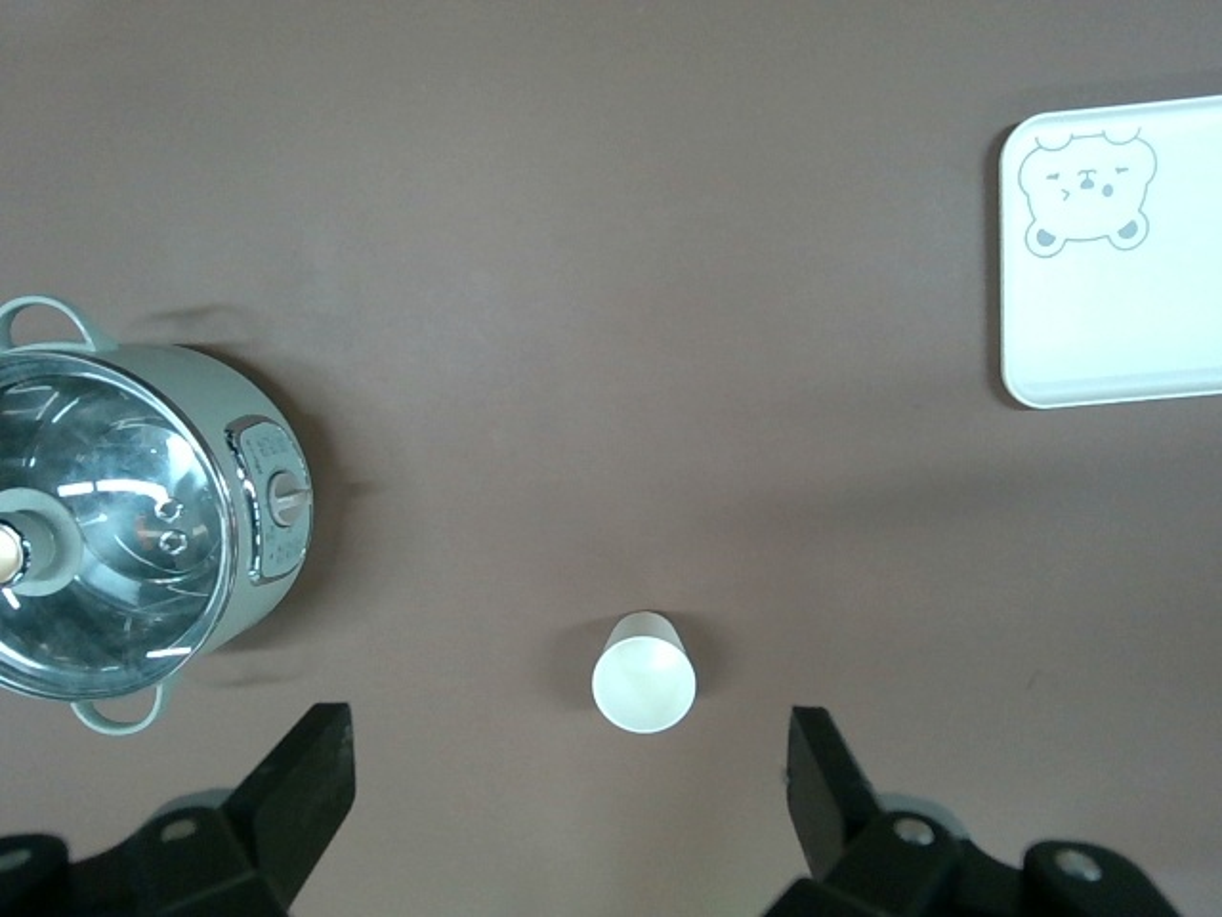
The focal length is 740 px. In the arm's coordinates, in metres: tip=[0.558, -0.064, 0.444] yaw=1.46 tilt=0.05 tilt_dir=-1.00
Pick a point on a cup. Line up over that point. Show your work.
Cup: pixel (644, 671)
Spot straight below the gripper: (624, 478)
Gap right in the image ≈ 0.015 m
Gap up in the image ≈ -0.134 m
Image right, in the arm's axes = (cos(yaw), sin(yaw)) = (cos(1.46), sin(1.46)) = (0.111, 0.994)
Image up, in the arm's axes = (-sin(yaw), cos(yaw)) = (-0.994, 0.111)
Move = gap right × image right + gap up × image up = 0.015 × (0.111, 0.994) + (-0.134) × (-0.994, 0.111) = (0.135, 0.000) m
New position = tip + move = (0.558, -0.064) + (0.135, 0.000) = (0.693, -0.064) m
Length of the move = √(0.135² + 0.000²) = 0.135 m
Lined up before moving (within 0.02 m)? 0.135 ≥ 0.02, so no
